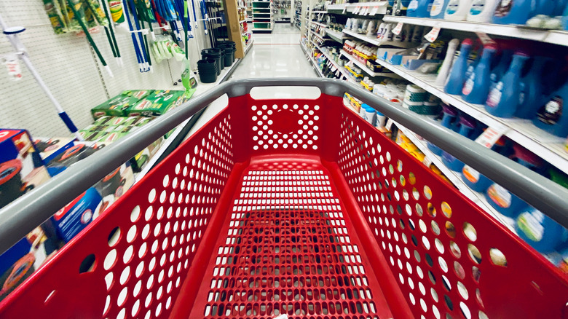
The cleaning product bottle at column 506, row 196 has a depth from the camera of ninety centimetres.
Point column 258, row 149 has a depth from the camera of one hundred eighteen centimetres.
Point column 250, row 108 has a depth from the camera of one hundred eight centimetres.
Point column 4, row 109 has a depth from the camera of one hundred twelve centimetres.
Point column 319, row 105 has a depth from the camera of one hundred nine centimetres.
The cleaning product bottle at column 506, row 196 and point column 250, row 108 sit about eighty-five centimetres from each other.
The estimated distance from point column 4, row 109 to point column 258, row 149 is ninety-four centimetres.
